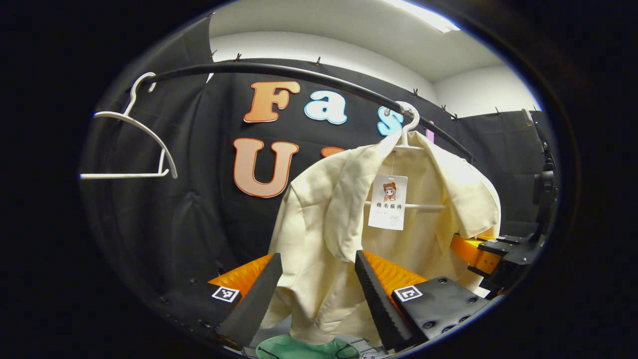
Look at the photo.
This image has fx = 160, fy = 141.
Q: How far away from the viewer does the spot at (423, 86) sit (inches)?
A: Looks like 52.9 inches.
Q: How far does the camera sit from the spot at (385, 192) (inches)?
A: It's roughly 9.7 inches from the lens.
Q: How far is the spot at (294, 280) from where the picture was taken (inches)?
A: Maybe 8.8 inches.
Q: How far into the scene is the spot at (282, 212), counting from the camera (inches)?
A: It's 11.7 inches away.
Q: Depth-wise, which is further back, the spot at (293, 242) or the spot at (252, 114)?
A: I'd go with the spot at (252, 114).
